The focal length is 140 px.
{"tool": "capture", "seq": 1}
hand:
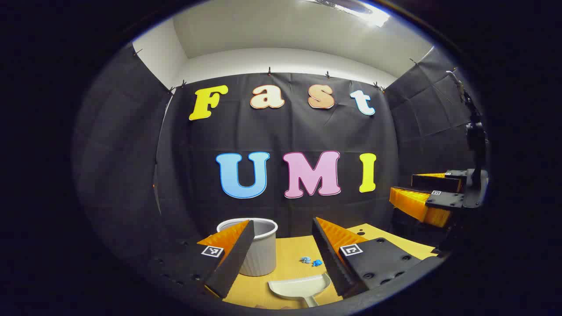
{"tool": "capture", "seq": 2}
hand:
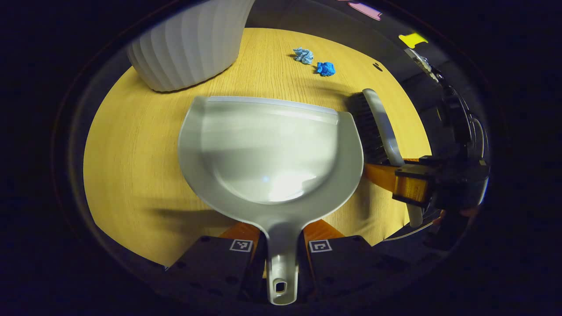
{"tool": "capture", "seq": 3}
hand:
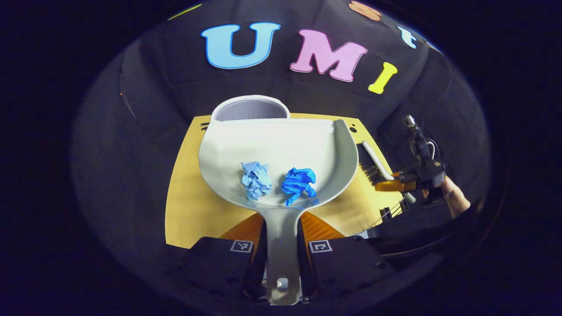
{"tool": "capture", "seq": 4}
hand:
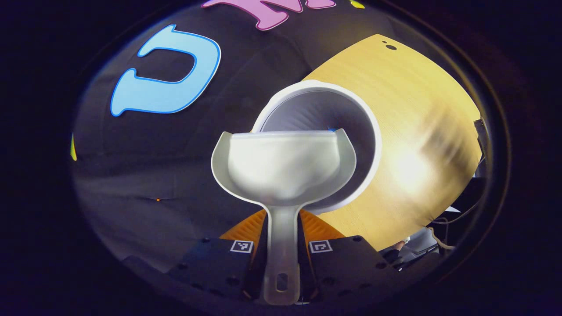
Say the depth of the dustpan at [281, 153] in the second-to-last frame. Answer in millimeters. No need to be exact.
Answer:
I'd say 162 mm.
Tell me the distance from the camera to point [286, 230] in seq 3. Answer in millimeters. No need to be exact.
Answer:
Somewhere near 102 mm.
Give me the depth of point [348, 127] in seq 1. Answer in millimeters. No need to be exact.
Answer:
Roughly 779 mm from the viewpoint.
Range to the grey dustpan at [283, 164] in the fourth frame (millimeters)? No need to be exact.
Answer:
I'd estimate 155 mm.
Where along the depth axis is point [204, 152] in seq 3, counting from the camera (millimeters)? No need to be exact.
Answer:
Approximately 142 mm.
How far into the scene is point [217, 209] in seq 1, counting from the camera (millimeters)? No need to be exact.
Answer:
Roughly 700 mm from the viewpoint.
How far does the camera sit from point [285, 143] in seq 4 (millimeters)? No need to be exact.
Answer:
The camera is 154 mm from point [285, 143] in seq 4.
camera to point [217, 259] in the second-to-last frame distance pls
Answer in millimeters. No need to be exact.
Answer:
I'd estimate 52 mm.
